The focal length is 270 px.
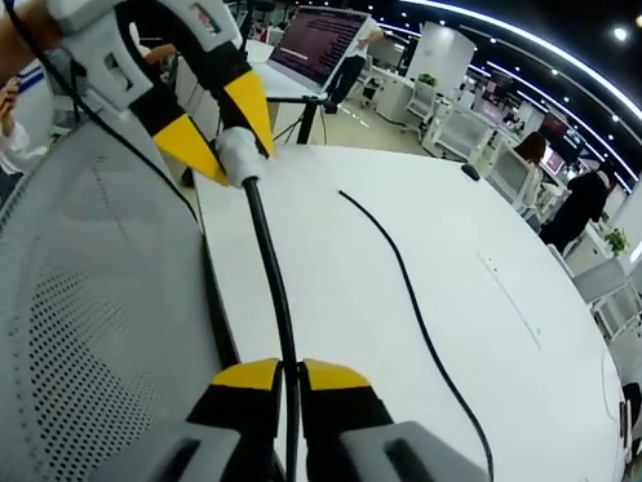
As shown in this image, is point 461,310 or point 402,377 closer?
point 402,377

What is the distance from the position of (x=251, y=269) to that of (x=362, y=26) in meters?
0.576

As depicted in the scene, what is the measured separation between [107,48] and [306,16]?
0.795m

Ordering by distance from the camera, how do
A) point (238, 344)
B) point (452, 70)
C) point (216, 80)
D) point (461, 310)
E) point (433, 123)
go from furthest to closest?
point (452, 70), point (433, 123), point (461, 310), point (238, 344), point (216, 80)

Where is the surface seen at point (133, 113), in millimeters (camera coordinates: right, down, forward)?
(-86, -61, 95)

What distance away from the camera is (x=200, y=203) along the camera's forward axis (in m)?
0.421

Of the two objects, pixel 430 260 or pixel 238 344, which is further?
pixel 430 260

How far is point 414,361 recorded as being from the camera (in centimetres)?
33.2

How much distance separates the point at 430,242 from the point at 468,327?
204mm

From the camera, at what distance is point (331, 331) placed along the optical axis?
331 mm

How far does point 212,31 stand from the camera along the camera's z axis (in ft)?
0.335

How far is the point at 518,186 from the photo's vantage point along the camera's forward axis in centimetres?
184.9

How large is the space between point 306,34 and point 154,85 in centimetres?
72.5

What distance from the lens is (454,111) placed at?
2.733m

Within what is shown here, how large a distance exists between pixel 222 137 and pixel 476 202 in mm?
911

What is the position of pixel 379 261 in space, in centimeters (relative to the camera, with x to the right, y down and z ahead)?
(9.8, 3.4, 45.0)

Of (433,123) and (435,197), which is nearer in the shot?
(435,197)

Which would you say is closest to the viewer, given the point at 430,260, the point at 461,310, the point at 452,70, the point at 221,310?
the point at 221,310

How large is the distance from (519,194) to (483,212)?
5.261ft

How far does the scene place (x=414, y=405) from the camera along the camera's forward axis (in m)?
0.284

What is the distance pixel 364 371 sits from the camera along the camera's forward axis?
0.993 ft

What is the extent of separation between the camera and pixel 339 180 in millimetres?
607

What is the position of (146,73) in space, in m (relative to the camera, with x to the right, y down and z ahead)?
(-0.082, -0.082, 0.093)
